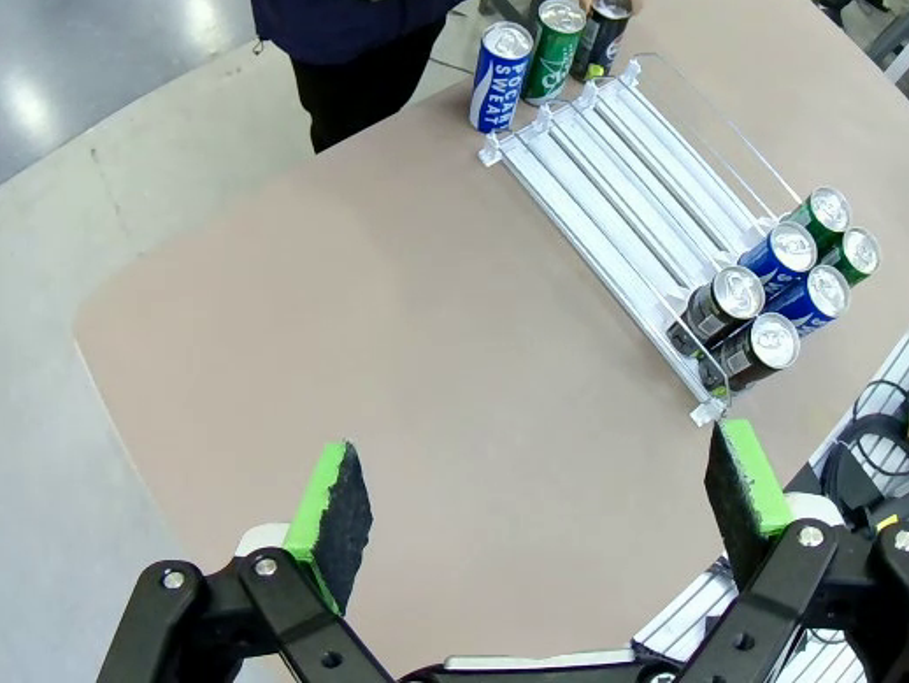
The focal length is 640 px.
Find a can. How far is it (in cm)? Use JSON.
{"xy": [506, 43], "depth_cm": 61.2}
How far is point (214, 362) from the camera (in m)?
0.572
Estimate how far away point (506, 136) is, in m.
0.715
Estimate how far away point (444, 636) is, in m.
0.503
